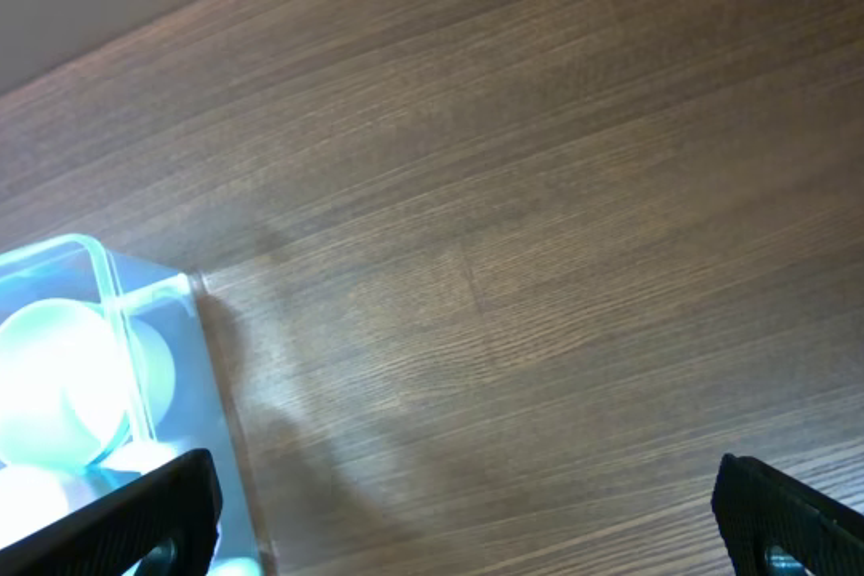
Which direction, left or right, aligns the end effector with the container @ (98, 402)?
left
Would a 50 cm advance of the TCP along its approach vector fall short of the container @ (98, 402)?
no
